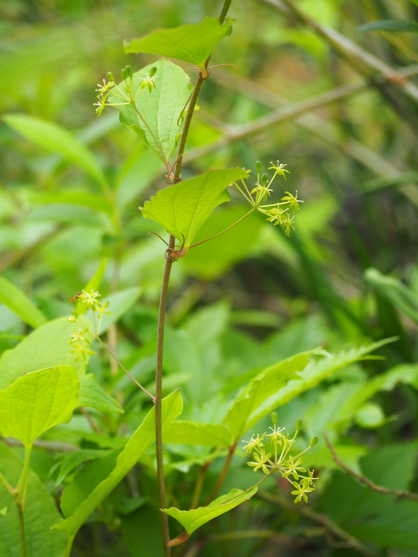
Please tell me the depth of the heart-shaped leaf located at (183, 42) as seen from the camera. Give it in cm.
approximately 25.4 centimeters

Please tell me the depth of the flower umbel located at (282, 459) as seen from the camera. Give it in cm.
approximately 27.0 centimeters

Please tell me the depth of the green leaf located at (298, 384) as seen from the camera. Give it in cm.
approximately 33.3 centimeters

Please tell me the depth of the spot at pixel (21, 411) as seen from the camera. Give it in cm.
approximately 27.6 centimeters

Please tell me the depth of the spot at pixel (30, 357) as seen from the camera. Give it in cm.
approximately 30.5 centimeters

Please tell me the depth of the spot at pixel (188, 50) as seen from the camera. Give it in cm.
approximately 25.7 centimeters

